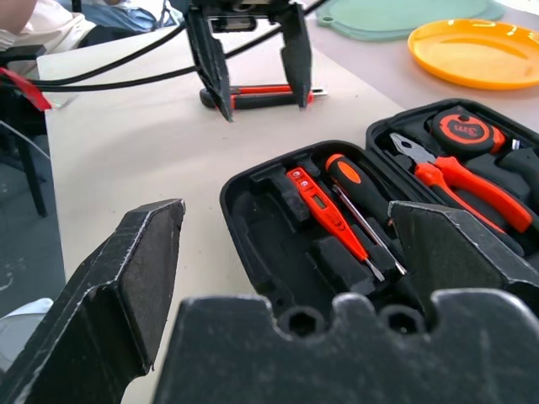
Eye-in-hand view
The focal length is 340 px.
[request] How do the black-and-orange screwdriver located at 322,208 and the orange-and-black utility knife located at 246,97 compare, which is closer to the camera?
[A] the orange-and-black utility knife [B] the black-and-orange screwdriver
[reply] [B] the black-and-orange screwdriver
